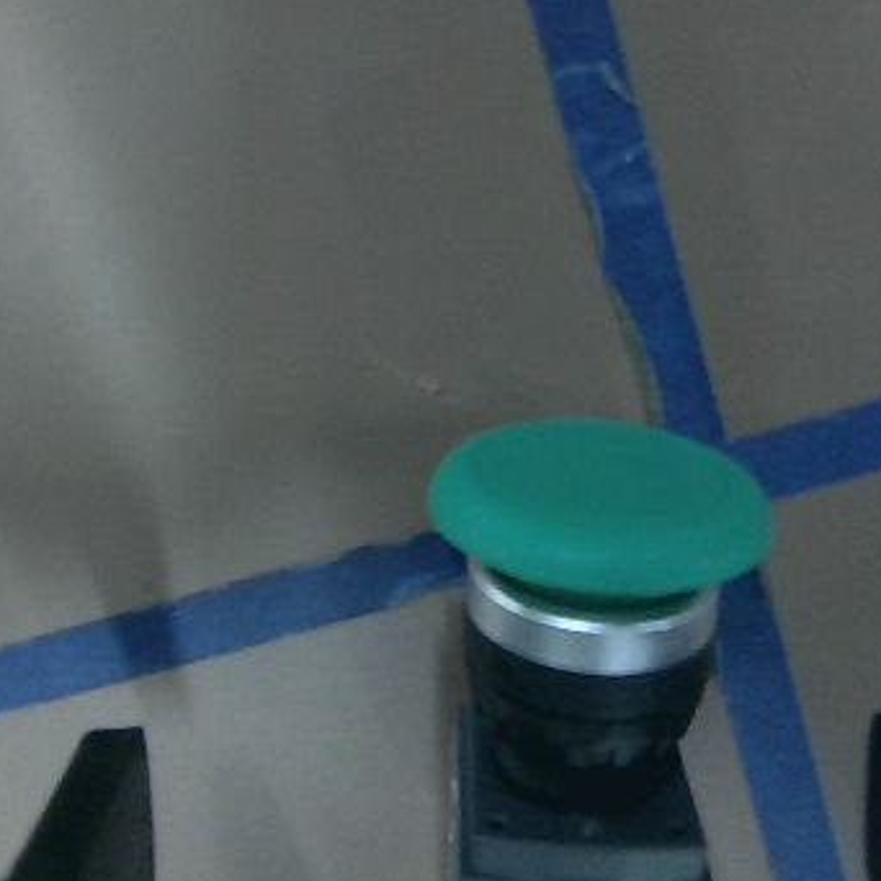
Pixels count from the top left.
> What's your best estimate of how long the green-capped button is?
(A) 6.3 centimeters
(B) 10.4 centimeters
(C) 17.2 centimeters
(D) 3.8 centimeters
D
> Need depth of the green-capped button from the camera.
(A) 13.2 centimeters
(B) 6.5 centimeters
A
